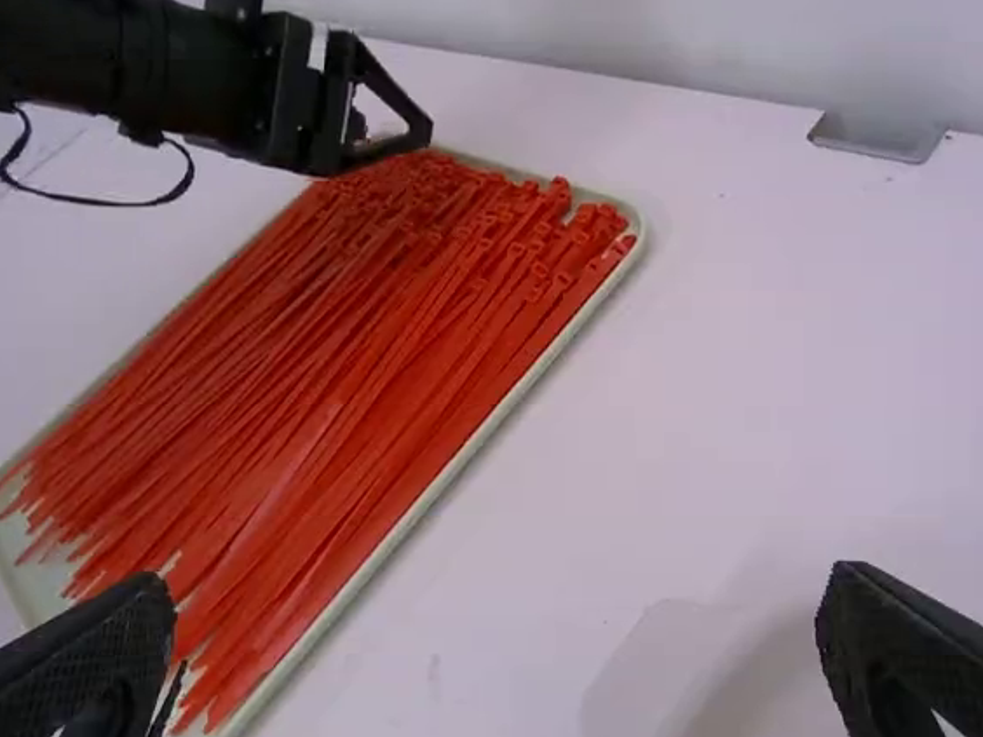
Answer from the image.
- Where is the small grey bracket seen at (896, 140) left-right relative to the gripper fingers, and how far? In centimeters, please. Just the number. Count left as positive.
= -22.4
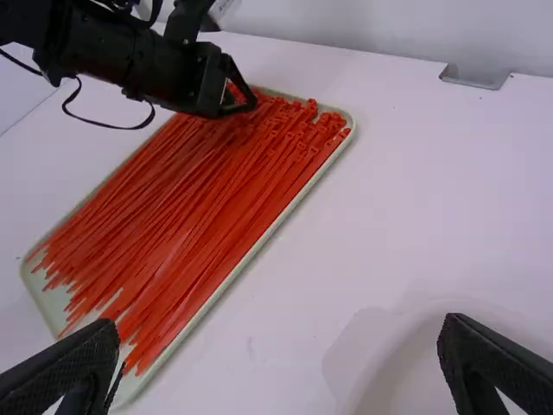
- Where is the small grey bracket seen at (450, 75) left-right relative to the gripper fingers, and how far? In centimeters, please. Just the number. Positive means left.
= -19.5
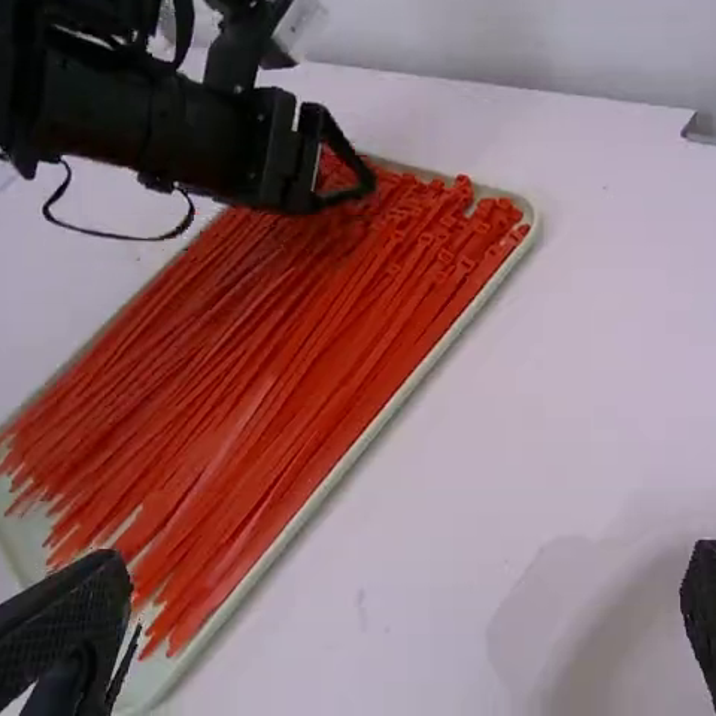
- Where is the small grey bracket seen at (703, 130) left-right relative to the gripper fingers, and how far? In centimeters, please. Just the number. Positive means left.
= -19.4
